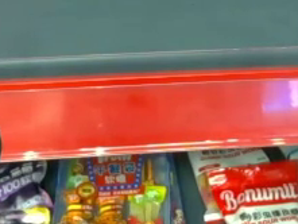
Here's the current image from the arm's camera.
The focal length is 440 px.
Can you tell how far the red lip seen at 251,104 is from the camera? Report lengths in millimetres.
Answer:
about 220 mm
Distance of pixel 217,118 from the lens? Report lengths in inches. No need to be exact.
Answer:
about 9 in
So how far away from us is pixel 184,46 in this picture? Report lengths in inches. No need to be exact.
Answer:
about 9 in
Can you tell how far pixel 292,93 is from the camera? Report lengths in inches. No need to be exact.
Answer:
about 9 in
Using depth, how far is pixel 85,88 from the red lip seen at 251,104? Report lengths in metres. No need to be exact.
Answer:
about 0.08 m
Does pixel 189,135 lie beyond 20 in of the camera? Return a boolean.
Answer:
false
